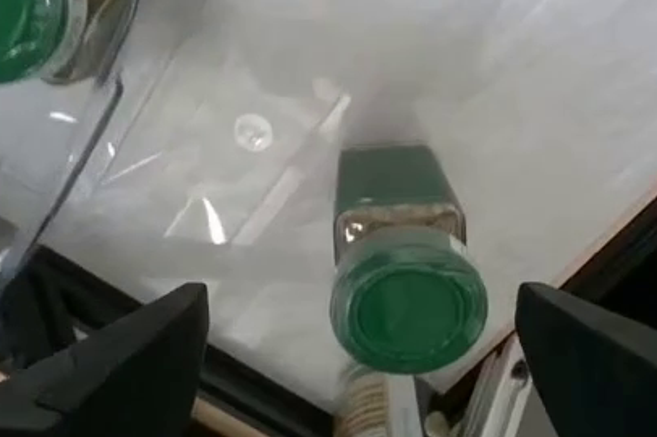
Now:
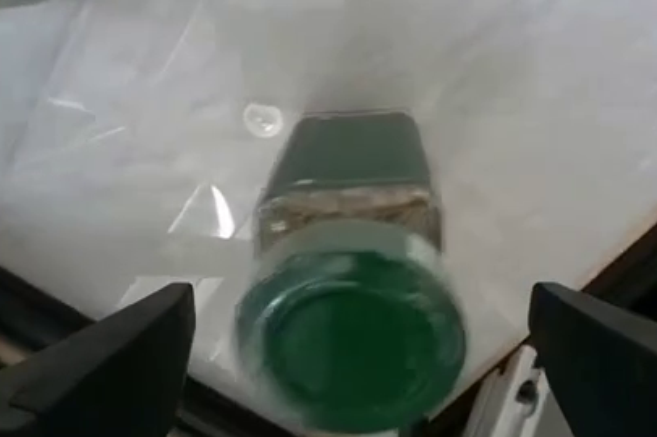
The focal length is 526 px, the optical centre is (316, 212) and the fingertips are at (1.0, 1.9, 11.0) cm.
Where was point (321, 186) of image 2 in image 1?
[378, 203]
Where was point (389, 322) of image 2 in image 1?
[437, 293]
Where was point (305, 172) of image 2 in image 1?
[362, 192]
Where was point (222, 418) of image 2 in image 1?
[265, 393]
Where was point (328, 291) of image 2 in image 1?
[398, 272]
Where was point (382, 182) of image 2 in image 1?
[423, 199]
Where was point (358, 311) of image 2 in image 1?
[417, 286]
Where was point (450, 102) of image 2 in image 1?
[461, 135]
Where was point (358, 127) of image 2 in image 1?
[392, 156]
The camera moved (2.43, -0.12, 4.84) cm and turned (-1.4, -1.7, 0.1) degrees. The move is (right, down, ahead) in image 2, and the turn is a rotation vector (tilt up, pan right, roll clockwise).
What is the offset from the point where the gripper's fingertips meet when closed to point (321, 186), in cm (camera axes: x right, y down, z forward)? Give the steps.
Same point in image 1: (378, 203)
Lens distortion: small
Corrected for the turn = (378, 203) rotated by (1.4, 1.7, -0.1) degrees = (394, 190)
Shift in x = 394 - 321 = 73 px
Pixels from centre = 394 - 316 = 78 px
Depth = (focal length × move right - pixels from centre × move ahead) / shift = (526 × 2.43 - 78 × 4.84) / 73 = (1278.18 - 377.52) / 73 = 900.66 / 73 = 12.3 cm
Right of the camera = (x - centre x) × depth / focal length = (321 - 316) × 12.3 / 526 = 0.1 cm
Down from the camera = (y - centre y) × depth / focal length = (186 - 212) × 12.3 / 526 = -0.6 cm
Offset = (right, down, depth) - fingertips = (0.1, -0.6, 12.3) - (1.0, 1.9, 11.0) = (-0.9, -2.5, 1.3) cm
Would the fingertips close on that exact spot? no
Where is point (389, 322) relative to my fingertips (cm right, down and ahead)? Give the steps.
Same point in image 1: (437, 293)
Lens distortion: small
Corrected for the turn = (437, 293) rotated by (1.4, 1.7, -0.1) degrees = (453, 280)
Shift in x = 453 - 389 = 64 px
Pixels from centre = 453 - 316 = 137 px
Depth = (focal length × move right - pixels from centre × move ahead) / shift = (526 × 2.43 - 137 × 4.84) / 64 = (1278.18 - 663.08) / 64 = 615.1 / 64 = 9.6 cm
Right of the camera = (x - centre x) × depth / focal length = (389 - 316) × 9.6 / 526 = 1.3 cm
Down from the camera = (y - centre y) × depth / focal length = (322 - 212) × 9.6 / 526 = 2.0 cm
Offset = (right, down, depth) - fingertips = (1.3, 2.0, 9.6) - (1.0, 1.9, 11.0) = (0.3, 0.1, -1.4) cm
Would the fingertips close on that exact spot? yes
